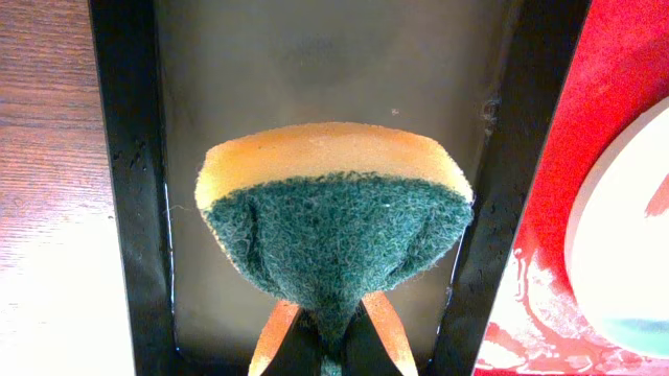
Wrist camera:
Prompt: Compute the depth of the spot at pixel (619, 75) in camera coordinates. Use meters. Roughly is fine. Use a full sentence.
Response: The spot at pixel (619, 75) sits 0.18 meters from the camera.

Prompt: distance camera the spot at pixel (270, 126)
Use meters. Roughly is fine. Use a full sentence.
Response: The spot at pixel (270, 126) sits 0.18 meters from the camera.

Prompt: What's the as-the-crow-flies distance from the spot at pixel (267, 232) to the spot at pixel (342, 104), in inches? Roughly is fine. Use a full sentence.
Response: distance from the spot at pixel (267, 232) to the spot at pixel (342, 104) is roughly 5 inches

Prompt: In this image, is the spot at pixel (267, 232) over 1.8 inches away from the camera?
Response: Yes.

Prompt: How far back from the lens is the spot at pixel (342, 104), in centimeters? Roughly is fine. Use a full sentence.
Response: The estimated depth of the spot at pixel (342, 104) from the camera is 18 centimeters.

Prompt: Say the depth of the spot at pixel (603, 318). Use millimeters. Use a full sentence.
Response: The distance from the camera to the spot at pixel (603, 318) is 224 millimeters.

